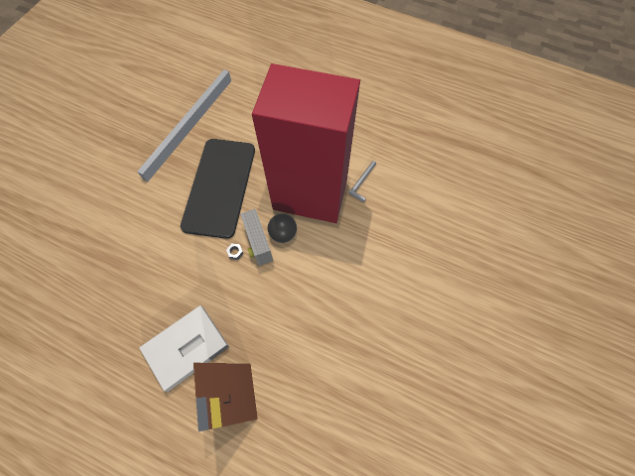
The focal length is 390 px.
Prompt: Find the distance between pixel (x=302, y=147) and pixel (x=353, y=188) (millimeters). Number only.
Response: 178

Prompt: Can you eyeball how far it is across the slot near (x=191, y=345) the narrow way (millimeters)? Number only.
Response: 12

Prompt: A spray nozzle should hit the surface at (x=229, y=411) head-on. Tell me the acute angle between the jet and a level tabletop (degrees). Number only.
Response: 24

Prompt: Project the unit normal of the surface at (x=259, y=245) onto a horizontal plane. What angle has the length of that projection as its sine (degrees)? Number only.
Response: 0

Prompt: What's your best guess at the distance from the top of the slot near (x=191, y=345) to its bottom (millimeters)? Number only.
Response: 8

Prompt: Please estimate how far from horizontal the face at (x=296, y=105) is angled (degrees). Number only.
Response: 0

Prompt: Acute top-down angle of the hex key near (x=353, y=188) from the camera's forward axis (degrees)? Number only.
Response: 34

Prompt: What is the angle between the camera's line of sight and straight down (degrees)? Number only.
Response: 23

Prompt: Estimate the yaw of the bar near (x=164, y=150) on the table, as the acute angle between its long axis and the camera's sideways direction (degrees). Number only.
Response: 62

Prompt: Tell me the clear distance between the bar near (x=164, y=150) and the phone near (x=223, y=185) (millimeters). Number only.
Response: 38

